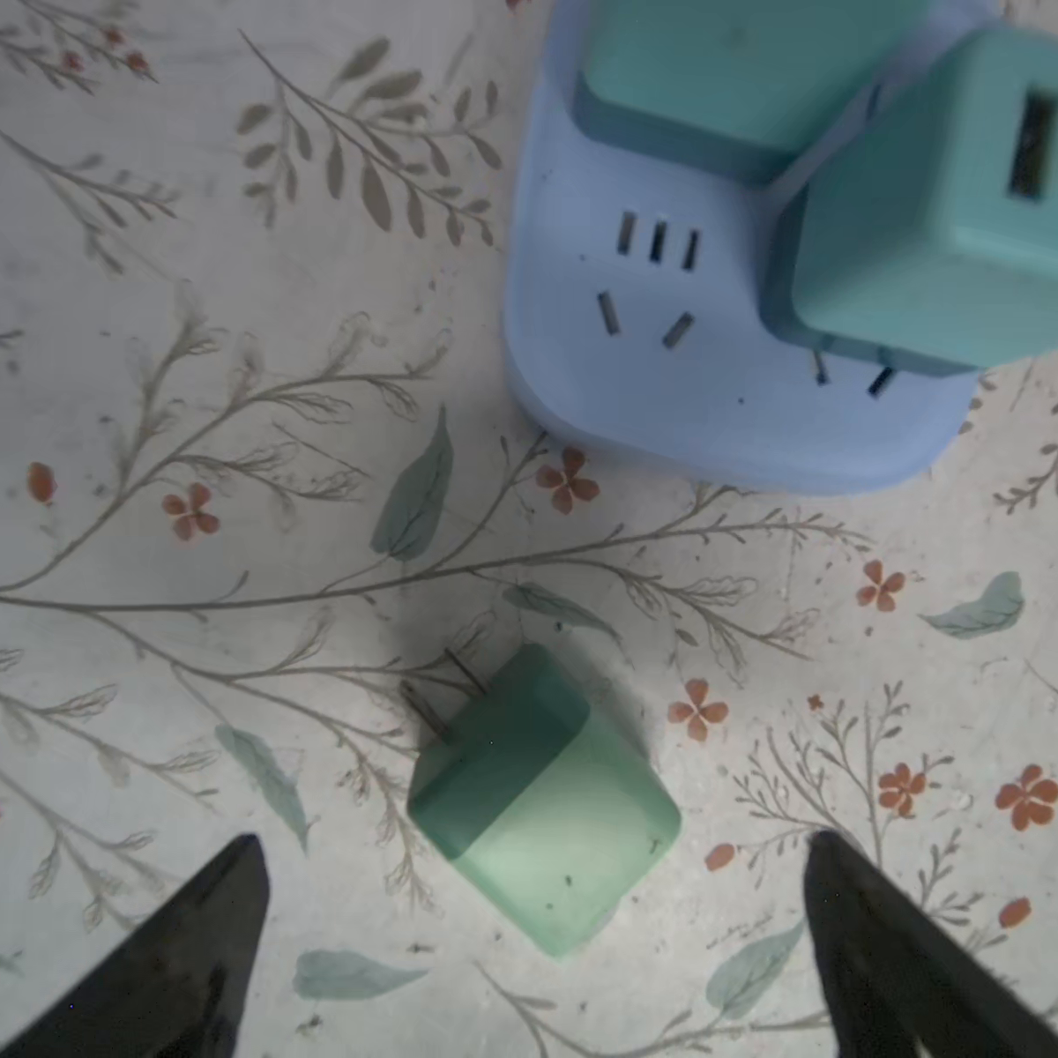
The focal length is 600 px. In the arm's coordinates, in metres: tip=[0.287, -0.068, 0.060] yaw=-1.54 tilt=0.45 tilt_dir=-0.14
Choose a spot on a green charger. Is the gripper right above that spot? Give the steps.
Green charger: at (542, 806)
Where the gripper would land: (519, 798)
Offset right in the image: about 0.005 m
Offset up in the image: about -0.001 m
Image right, in the arm's axes = (cos(yaw), sin(yaw)) = (cos(-1.54), sin(-1.54)) = (0.031, -1.000)
Image up, in the arm's axes = (-sin(yaw), cos(yaw)) = (1.000, 0.031)
Move = offset right * image right + offset up * image up = 0.005 * (0.031, -1.000) + (-0.001) * (1.000, 0.031) = (-0.001, -0.005) m
Target = tip + move = (0.287, -0.068) + (-0.001, -0.005) = (0.286, -0.073) m
Distance to move = sqrt((-0.001)^2 + (-0.005)^2) = 0.005 m
Lined up (within 0.02 m)? 0.005 < 0.02, so yes
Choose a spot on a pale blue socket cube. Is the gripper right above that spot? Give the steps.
Pale blue socket cube: at (1024, 214)
Where the gripper would land: (519, 798)
Offset right in the image: about 0.057 m
Offset up in the image: about 0.086 m
Image right, in the arm's axes = (cos(yaw), sin(yaw)) = (cos(-1.54), sin(-1.54)) = (0.031, -1.000)
Image up, in the arm's axes = (-sin(yaw), cos(yaw)) = (1.000, 0.031)
Move = offset right * image right + offset up * image up = 0.057 * (0.031, -1.000) + 0.086 * (1.000, 0.031) = (0.088, -0.054) m
Target = tip + move = (0.287, -0.068) + (0.088, -0.054) = (0.375, -0.122) m
Distance to move = sqrt(0.088^2 + (-0.054)^2) = 0.103 m
Lined up (within 0.02 m)? 0.103 >= 0.02, so no
